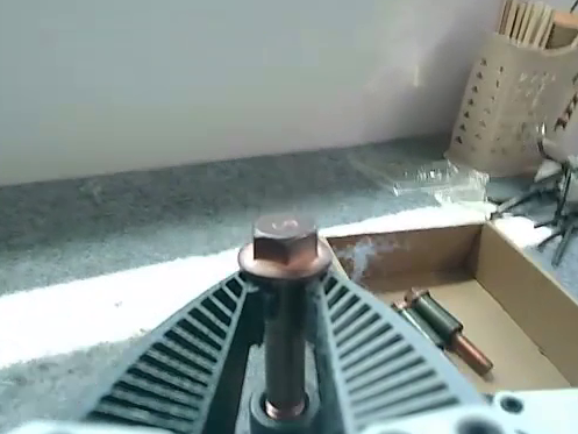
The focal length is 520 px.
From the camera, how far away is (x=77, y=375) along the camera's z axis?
0.301 m

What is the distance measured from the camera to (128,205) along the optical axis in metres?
0.448

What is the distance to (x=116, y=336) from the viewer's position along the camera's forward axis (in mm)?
327

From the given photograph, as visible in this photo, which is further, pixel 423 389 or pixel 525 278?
pixel 525 278

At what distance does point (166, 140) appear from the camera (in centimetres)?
50.1

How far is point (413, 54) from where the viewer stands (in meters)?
0.592

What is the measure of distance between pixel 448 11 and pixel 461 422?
59.0 centimetres

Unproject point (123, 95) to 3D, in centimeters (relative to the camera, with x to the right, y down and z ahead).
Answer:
(-14.4, -10.6, 45.9)

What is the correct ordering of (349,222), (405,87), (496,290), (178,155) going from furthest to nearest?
1. (405,87)
2. (178,155)
3. (349,222)
4. (496,290)

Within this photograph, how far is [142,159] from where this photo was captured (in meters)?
0.499

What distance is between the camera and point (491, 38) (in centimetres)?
54.1

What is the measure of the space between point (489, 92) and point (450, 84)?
99mm

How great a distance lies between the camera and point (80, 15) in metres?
0.407

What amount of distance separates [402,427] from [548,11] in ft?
1.909

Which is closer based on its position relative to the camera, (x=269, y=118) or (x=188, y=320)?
(x=188, y=320)

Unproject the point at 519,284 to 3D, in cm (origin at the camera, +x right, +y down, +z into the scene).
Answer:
(16.9, 4.9, 38.4)

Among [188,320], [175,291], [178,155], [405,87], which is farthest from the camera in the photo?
[405,87]

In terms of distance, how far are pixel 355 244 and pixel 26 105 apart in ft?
0.936

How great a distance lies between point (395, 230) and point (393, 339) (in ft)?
0.979

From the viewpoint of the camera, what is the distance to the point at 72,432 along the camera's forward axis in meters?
0.076

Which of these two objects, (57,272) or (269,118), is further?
(269,118)

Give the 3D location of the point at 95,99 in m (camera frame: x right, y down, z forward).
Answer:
(-0.165, -0.100, 0.449)

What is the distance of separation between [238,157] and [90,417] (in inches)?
18.77
